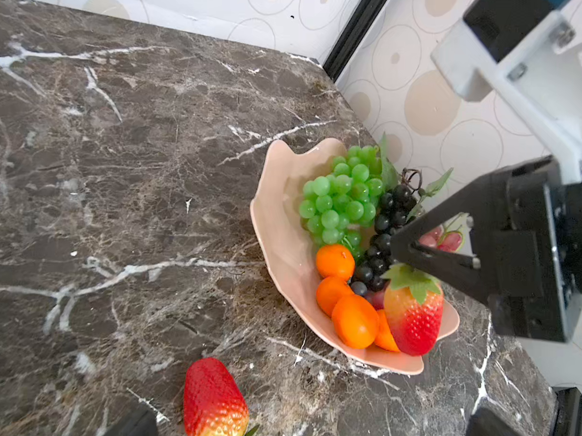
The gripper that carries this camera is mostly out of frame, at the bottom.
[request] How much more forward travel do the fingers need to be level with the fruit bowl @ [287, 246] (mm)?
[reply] 235 mm
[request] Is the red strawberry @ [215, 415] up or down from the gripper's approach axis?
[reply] Down
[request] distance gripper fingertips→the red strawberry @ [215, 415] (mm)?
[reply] 135 mm
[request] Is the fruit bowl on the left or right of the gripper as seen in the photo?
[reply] Left
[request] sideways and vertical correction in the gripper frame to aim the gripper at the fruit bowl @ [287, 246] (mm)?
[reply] Left: 21 mm / down: 60 mm
